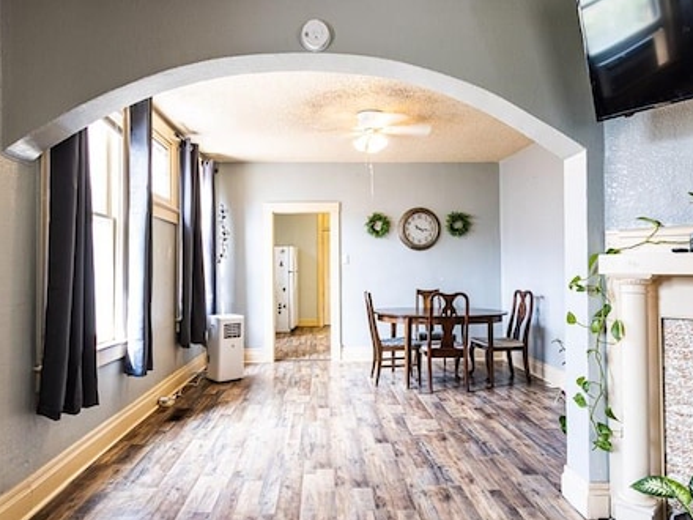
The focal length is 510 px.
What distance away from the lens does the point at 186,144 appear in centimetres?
494

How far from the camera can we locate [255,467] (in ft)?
9.65

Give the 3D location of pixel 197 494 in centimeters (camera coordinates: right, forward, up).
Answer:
(-76, 258, -119)

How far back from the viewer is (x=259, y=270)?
6.30m

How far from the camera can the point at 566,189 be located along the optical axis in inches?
100

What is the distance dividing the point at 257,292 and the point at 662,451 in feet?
15.9

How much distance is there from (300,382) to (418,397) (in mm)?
1291

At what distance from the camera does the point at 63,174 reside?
247 cm

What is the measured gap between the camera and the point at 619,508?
2097mm

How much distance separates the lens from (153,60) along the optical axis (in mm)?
2165

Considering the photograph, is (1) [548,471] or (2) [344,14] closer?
(2) [344,14]

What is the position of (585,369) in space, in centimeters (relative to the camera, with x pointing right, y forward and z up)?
(110, 237, -50)

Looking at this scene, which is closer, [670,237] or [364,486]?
[670,237]

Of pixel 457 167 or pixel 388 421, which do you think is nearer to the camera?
pixel 388 421

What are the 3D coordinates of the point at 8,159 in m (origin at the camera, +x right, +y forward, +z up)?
(-1.47, 2.19, 0.44)

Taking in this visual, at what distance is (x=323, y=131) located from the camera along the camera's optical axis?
16.0 feet

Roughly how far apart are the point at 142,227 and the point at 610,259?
9.71 ft

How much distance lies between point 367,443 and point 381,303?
3168 millimetres

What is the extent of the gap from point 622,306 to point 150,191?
122 inches

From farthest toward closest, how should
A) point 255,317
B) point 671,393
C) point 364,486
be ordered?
point 255,317, point 364,486, point 671,393

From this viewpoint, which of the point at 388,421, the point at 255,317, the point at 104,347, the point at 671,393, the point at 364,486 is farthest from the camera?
the point at 255,317

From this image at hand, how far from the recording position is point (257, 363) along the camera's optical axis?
6243 millimetres

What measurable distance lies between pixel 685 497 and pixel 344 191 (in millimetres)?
5013
